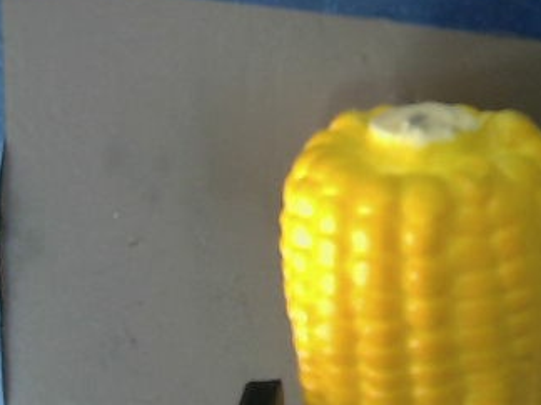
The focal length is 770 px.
### Which of point (97, 37) and point (136, 399) is at the greater distance from the camera?
point (136, 399)

### Which of point (404, 67) and point (124, 264) is at the greater distance from the camera?
point (124, 264)

### Which of point (505, 25) and point (111, 315) is at the greater distance from the camera?
point (111, 315)

### Distance of point (209, 132) from the lens in cm? Digits only.
15.6

### Can you measure point (505, 25) to point (404, 67) in cm? Digits only.
2.1

### How far are point (136, 399) and point (124, 264) from each other in cm? Digits only.
3.5

